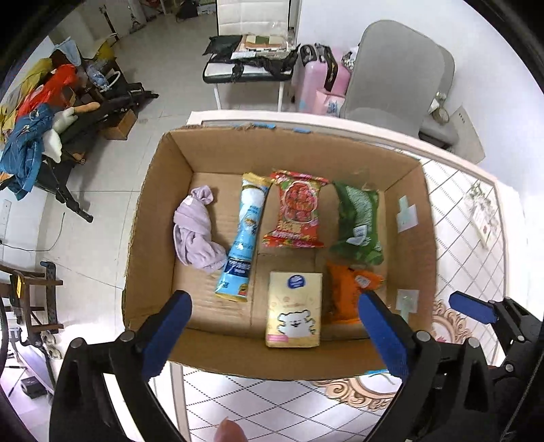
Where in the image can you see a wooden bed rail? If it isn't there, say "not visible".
not visible

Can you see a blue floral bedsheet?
no

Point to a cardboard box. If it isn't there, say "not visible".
(289, 149)

